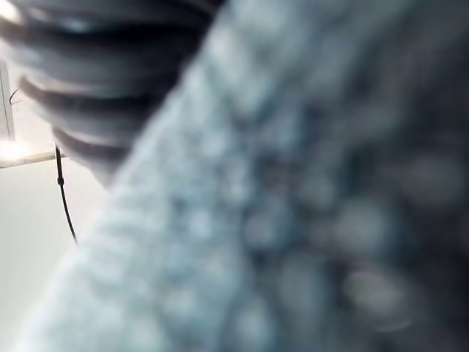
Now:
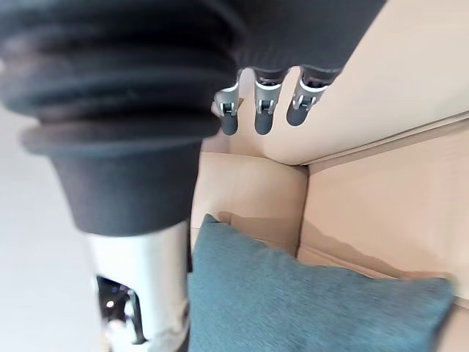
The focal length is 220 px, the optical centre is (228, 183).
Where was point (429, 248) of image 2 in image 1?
out of view
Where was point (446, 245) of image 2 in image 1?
out of view
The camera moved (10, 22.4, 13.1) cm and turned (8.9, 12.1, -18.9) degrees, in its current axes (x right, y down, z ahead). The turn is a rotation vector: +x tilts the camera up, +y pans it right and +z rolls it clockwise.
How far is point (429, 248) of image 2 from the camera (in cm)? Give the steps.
Match in image 1: out of view, so can't triangulate
Depth ~ 25.1 cm
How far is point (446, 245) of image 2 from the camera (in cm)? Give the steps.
Match in image 1: out of view, so can't triangulate
Depth ~ 23.3 cm
